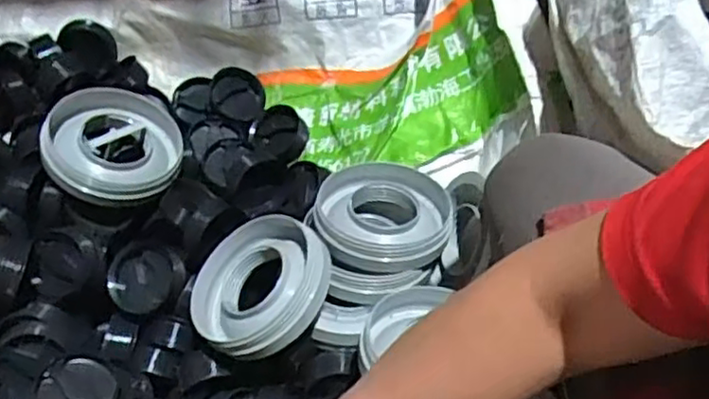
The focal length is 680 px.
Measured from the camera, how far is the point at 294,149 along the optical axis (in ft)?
2.755

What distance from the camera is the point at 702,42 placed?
0.582 m

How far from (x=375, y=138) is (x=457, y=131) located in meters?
0.094

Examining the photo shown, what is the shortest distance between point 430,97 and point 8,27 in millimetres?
536

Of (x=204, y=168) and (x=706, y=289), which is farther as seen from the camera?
(x=204, y=168)

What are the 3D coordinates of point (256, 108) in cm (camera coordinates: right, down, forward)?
(-12.0, -11.1, 84.8)

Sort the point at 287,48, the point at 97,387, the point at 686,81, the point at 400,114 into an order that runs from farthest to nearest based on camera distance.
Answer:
the point at 287,48, the point at 400,114, the point at 97,387, the point at 686,81

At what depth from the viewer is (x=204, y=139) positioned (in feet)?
2.684

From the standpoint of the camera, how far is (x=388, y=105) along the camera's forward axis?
2.639 ft

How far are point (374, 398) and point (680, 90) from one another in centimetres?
32.6

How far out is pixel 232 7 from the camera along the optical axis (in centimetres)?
86.9

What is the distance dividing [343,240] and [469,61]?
271mm

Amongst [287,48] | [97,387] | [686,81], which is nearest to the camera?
[686,81]

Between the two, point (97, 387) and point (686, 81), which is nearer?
point (686, 81)

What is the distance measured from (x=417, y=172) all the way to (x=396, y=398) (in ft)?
1.242

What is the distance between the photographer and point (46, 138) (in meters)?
0.690

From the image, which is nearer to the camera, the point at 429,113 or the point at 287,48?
the point at 429,113

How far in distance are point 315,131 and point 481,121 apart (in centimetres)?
21.0

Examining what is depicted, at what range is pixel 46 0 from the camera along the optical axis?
0.876 meters

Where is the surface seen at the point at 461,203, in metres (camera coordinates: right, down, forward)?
(0.108, 0.004, 0.686)

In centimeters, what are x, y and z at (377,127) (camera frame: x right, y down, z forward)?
(2.6, -8.2, 78.3)

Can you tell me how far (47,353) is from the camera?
0.615 meters

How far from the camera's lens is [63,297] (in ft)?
2.198
